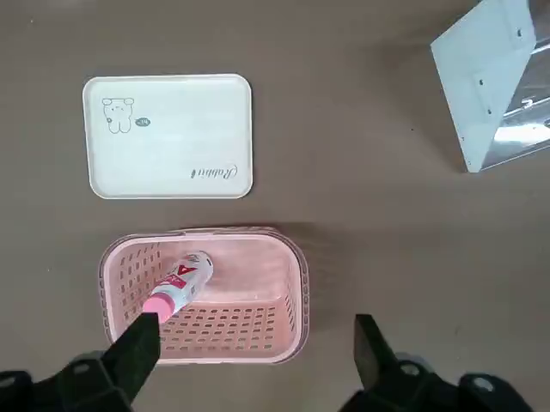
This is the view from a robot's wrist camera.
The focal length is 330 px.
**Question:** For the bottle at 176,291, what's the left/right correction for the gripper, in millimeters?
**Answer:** 140 mm left

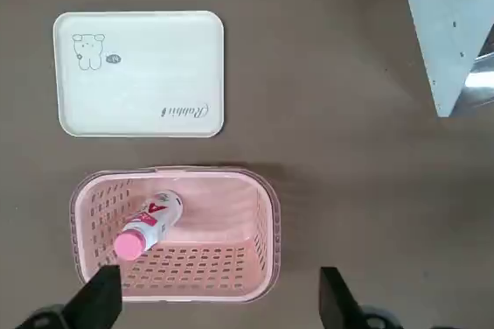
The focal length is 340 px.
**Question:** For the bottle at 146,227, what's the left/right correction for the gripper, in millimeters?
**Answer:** 132 mm left

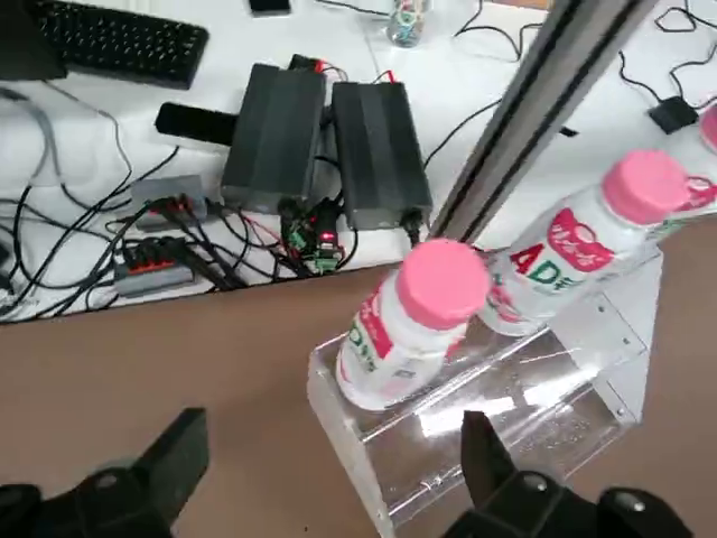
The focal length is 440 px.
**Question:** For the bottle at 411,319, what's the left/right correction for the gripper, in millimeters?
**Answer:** 31 mm right

